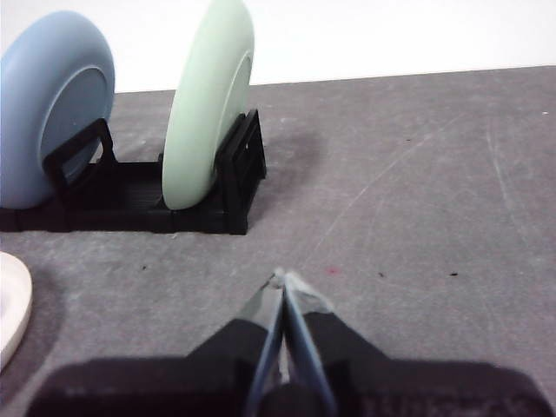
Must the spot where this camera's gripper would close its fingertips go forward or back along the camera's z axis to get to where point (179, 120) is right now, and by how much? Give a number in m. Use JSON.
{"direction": "forward", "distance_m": 0.139}

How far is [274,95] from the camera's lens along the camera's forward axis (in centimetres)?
68.5

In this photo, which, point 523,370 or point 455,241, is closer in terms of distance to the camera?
point 523,370

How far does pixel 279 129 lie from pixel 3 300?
383mm

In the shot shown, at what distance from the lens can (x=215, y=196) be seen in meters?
0.360

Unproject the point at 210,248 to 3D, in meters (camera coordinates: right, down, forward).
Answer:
(-0.066, 0.036, 0.350)

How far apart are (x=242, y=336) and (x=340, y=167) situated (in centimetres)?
38.0

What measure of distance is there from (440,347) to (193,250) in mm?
212

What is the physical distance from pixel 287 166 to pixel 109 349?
10.83 inches

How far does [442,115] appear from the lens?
54.5 cm

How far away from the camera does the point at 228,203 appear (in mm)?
348

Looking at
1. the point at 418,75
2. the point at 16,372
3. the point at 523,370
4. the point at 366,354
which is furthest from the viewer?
the point at 418,75

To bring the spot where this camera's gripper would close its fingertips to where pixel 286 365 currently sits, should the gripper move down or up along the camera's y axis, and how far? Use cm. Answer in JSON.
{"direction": "down", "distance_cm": 6.6}

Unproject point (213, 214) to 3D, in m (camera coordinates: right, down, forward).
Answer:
(-0.066, 0.006, 0.357)

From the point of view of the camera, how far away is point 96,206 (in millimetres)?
412

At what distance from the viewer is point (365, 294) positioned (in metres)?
0.288

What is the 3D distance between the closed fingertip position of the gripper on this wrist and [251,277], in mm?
185

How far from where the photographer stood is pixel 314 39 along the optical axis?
2.275 ft

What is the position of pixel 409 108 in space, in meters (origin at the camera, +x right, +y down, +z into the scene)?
(0.184, -0.146, 0.579)

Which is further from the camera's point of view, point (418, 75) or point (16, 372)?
point (418, 75)

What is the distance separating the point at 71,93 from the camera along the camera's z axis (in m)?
0.354

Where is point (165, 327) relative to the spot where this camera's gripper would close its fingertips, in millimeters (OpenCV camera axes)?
(-85, 59, 146)

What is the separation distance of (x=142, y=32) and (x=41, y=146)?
18.33 inches

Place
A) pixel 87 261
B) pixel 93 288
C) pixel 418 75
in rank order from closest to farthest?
pixel 93 288, pixel 87 261, pixel 418 75

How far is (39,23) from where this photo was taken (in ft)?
1.009

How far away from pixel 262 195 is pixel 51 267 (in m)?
0.205
